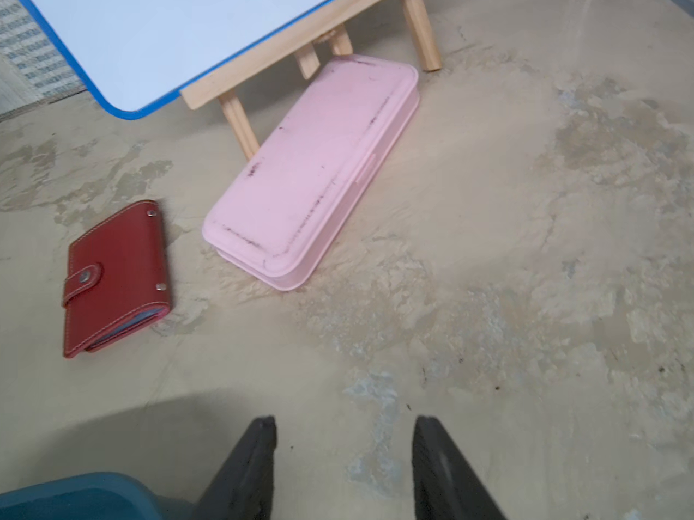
> What's the distance to point (60,282) from the camera position? Give it in cm. A rough figure will do. Number only.
32
> depth of point (544,160)
Give it in cm. A rough figure will do. Number only.
26
> Along the viewing direction, how far away is point (668,111)? Give it in cm. A rough figure will do. Number only.
26
> Point (311,121) is how far from the camera? Give it in cm. A rough figure will do. Number only.
29
> Point (317,276) and point (422,75): which is further from the camera?
point (422,75)
